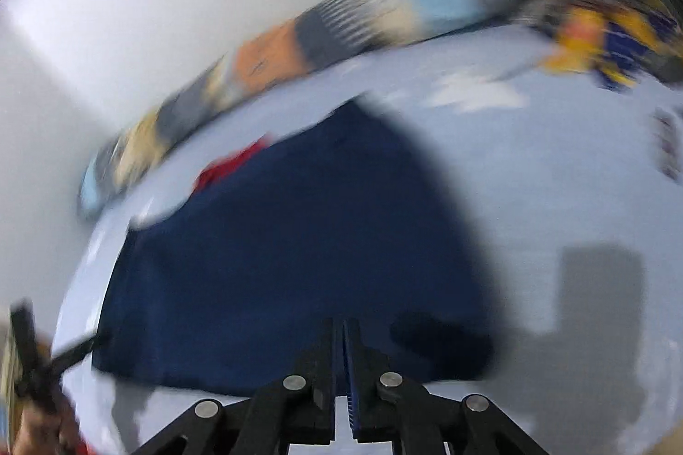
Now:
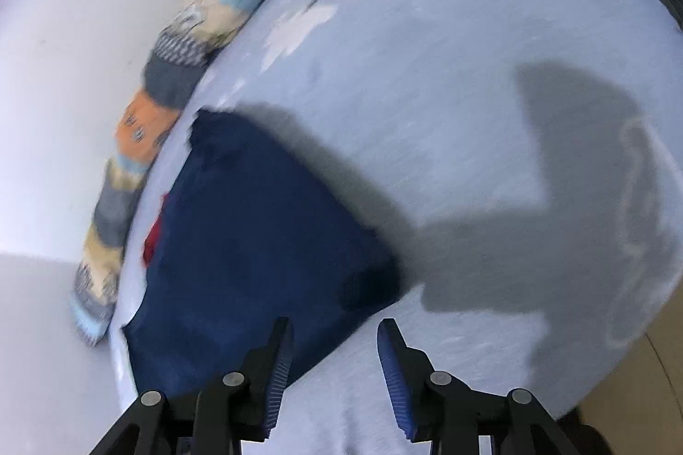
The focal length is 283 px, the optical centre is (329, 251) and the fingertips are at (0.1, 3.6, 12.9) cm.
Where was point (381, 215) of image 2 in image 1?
[495, 306]
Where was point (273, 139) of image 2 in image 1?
[423, 178]
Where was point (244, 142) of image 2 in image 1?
[395, 160]
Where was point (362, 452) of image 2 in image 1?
out of view
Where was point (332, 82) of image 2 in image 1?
[497, 171]
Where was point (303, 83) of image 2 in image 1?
[470, 150]
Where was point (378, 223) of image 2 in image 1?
[491, 308]
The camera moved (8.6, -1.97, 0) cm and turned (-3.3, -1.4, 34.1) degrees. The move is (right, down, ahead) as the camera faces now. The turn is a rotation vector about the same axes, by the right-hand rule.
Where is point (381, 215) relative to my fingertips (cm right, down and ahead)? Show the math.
Same point in image 1: (495, 306)
Lens distortion: too large to triangulate
Estimated depth ≈ 16.4 cm
Right of the camera = (x − centre x) × depth / focal length = (381 − 329) × 16.4 / 283 = 3.0 cm
Down from the camera = (y − centre y) × depth / focal length = (215 − 251) × 16.4 / 283 = -2.1 cm
Offset = (right, down, depth) − fingertips = (3.0, -2.1, 16.4) − (0.1, 3.6, 12.9) = (2.9, -5.7, 3.5) cm
If I closed now, would that point be between the fingertips? no
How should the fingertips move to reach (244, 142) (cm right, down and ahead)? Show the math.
Same point in image 1: (395, 160)
Lens distortion: too large to triangulate
Estimated depth ≈ 25.4 cm
Right of the camera ≈ -8.3 cm
Down from the camera ≈ -10.7 cm
Offset = (right, down, depth) − fingertips = (-8.3, -10.7, 25.4) − (0.1, 3.6, 12.9) = (-8.4, -14.3, 12.5) cm
If I closed now, would that point be between the fingertips? no
